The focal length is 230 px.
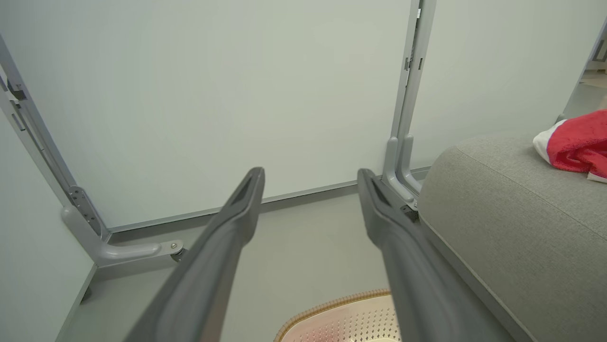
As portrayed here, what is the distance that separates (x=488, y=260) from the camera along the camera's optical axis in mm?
454

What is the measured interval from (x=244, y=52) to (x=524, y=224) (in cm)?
67.2

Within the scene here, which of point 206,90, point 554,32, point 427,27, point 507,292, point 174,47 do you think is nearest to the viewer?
point 507,292

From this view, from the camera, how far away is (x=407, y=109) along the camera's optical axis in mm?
789

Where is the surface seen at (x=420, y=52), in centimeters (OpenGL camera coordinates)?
(35.9, 34.4, -70.3)

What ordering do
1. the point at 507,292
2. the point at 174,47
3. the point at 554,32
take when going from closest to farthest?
the point at 507,292, the point at 174,47, the point at 554,32

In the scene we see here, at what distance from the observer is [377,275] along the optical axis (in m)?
0.614

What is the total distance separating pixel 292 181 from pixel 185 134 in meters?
0.357

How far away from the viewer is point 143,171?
62.2 cm

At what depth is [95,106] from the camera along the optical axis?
0.518 meters

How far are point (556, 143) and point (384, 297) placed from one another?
1.394ft

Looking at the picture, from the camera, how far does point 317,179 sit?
0.815m

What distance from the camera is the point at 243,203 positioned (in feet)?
0.277

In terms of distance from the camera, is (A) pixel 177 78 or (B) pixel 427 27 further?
(B) pixel 427 27

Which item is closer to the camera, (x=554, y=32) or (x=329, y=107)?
(x=329, y=107)

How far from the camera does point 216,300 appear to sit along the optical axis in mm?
62

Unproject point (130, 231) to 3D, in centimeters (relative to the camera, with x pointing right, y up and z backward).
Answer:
(-56.1, -21.5, -73.2)

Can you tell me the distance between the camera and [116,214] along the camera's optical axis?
65.6cm

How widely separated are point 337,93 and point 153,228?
734 millimetres

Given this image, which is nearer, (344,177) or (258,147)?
(258,147)

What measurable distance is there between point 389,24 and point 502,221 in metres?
0.555

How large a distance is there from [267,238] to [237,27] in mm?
590

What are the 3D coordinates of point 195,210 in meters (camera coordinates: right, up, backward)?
(-0.341, -0.144, -0.728)
